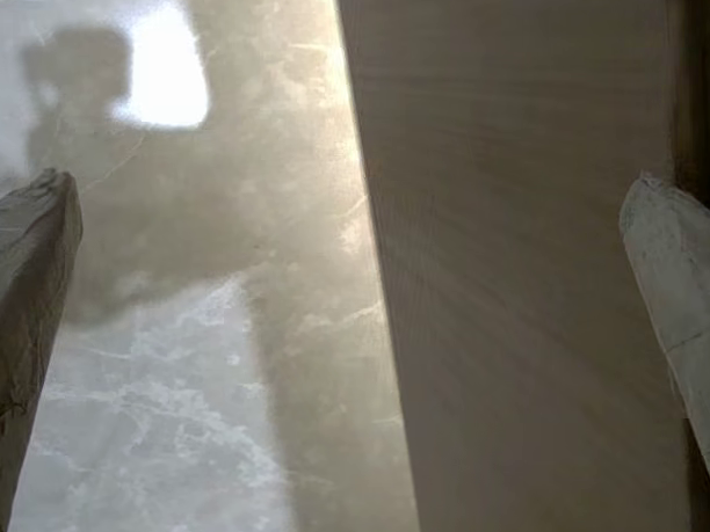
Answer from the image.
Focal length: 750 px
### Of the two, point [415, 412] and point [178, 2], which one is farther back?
point [178, 2]

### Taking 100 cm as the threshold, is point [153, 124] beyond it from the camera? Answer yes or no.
no

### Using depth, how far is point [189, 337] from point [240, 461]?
13.1 cm

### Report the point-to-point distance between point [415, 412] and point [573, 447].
18.5 cm

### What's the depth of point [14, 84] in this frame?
55.4 cm

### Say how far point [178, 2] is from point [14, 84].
14.2 cm

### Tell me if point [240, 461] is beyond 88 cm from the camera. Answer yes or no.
no

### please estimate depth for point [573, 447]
21.8 cm

